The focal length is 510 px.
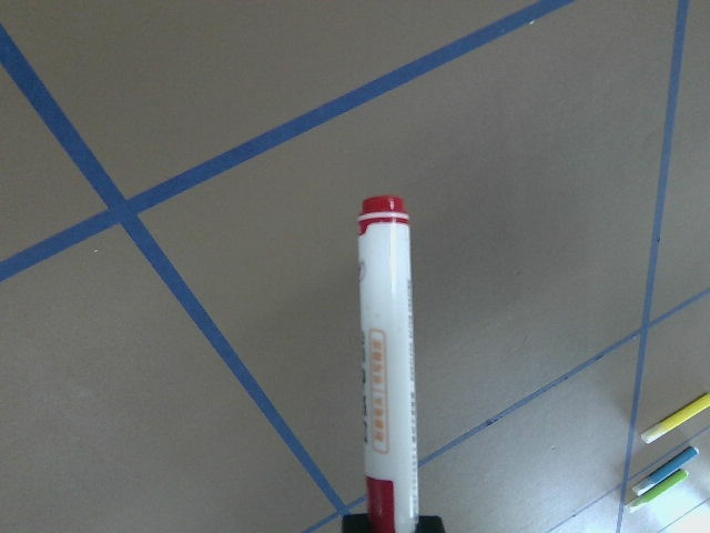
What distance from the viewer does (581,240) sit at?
46.2 centimetres

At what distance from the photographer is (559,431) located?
2.120 feet

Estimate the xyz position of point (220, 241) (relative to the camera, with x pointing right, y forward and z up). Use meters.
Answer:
(-0.084, 0.322, 0.017)

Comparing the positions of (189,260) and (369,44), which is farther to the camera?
(189,260)

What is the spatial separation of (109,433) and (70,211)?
0.580 feet

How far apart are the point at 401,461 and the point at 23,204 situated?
0.243 m

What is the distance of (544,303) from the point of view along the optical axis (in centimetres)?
49.0

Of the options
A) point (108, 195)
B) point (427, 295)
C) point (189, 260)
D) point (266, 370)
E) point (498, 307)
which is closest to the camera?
point (108, 195)

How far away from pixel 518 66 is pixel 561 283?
0.224 m

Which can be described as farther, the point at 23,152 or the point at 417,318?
the point at 417,318

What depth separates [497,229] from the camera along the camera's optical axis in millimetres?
413

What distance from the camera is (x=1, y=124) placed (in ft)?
0.803

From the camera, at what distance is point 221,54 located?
26.6 centimetres

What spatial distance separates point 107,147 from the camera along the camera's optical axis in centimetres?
26.8

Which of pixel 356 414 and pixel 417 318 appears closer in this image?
pixel 417 318

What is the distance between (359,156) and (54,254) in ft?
0.614

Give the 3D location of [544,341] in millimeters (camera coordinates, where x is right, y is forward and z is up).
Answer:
(193, 525, -74)

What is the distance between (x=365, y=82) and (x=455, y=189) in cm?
11.0

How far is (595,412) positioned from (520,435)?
0.397 feet

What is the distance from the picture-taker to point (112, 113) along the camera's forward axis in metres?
0.261

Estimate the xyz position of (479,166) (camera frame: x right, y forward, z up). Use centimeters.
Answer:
(9.0, 37.2, 7.4)

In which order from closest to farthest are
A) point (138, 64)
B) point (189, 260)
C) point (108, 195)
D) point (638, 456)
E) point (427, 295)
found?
point (138, 64)
point (108, 195)
point (189, 260)
point (427, 295)
point (638, 456)

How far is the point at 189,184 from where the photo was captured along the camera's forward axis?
296mm
